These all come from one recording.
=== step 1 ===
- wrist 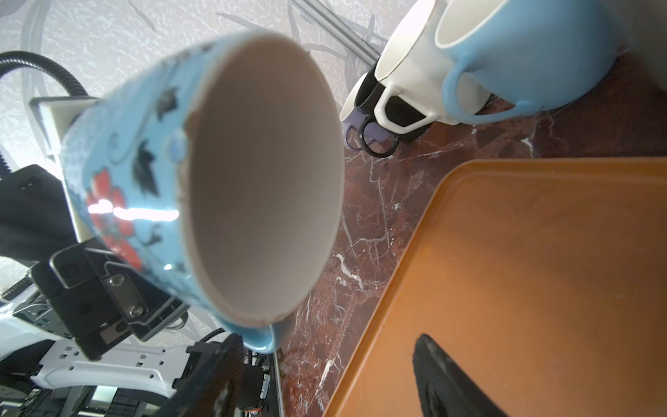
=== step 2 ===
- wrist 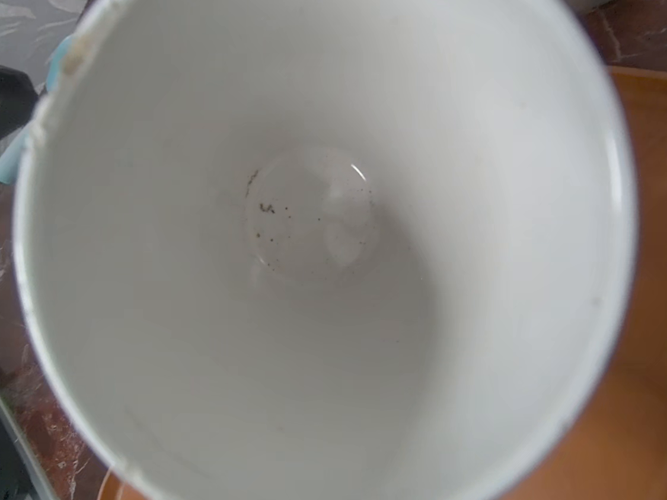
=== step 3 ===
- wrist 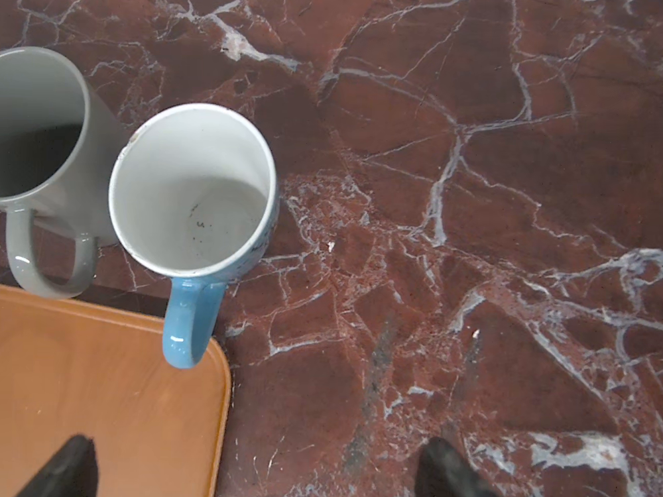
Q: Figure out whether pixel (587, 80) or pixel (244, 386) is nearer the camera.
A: Pixel (244, 386) is closer.
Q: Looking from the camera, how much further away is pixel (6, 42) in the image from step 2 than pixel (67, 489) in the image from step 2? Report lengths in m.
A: By about 0.195 meters.
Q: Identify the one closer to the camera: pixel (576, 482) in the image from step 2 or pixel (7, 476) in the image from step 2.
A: Pixel (576, 482) in the image from step 2 is the nearer one.
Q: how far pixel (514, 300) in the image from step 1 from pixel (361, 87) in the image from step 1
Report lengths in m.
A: That's roughly 0.328 meters.
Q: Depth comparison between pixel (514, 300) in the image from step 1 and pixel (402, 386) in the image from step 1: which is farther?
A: Pixel (402, 386) in the image from step 1 is further.
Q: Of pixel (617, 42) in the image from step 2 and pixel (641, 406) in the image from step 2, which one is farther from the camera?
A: pixel (617, 42) in the image from step 2
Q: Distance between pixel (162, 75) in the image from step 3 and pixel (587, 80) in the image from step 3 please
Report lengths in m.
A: Best guess: 0.310 meters.
